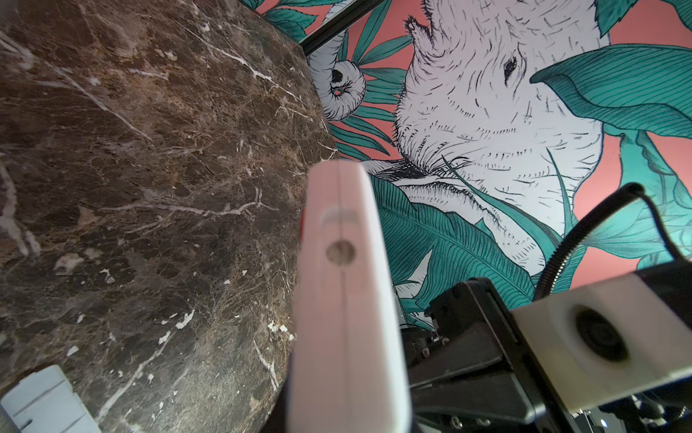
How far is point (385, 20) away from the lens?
682mm

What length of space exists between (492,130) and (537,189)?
7.15 inches

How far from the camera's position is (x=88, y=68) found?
229 mm

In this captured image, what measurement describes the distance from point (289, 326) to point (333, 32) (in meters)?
0.748

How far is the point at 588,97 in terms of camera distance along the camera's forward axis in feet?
1.809

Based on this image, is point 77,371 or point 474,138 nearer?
point 77,371

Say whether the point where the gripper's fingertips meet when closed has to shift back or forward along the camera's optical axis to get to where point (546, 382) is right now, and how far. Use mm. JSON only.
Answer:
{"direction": "forward", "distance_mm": 41}

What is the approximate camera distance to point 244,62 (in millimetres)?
446

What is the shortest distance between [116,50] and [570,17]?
83.7cm

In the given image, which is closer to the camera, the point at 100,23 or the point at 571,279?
the point at 100,23

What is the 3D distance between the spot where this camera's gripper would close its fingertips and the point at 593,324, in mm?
103

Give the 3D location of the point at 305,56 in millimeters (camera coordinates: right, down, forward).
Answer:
(-98, -413, 708)

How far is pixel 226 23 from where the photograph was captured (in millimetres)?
431

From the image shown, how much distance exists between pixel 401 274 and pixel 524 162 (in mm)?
453

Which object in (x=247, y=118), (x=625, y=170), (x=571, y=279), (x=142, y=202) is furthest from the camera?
(x=571, y=279)

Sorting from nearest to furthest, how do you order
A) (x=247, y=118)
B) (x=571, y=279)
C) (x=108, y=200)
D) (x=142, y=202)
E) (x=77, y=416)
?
1. (x=77, y=416)
2. (x=108, y=200)
3. (x=142, y=202)
4. (x=247, y=118)
5. (x=571, y=279)

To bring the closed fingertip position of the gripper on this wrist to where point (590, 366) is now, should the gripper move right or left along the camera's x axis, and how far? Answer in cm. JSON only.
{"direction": "right", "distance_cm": 10.4}

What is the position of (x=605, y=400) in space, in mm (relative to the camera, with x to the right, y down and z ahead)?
(125, 84, 114)

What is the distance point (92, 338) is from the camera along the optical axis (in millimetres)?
184

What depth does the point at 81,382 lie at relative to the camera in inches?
6.82

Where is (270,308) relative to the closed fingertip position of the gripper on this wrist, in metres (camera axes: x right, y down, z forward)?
(-0.095, 0.079, 0.246)

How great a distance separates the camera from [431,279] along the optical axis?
2.543 feet

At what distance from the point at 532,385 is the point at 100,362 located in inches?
11.42

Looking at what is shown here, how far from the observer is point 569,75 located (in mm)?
557

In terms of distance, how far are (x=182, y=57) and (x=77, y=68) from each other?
13.1 cm

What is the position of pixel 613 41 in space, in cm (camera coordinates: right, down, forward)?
(58.9, -33.4, 51.9)

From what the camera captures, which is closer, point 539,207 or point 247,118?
point 247,118
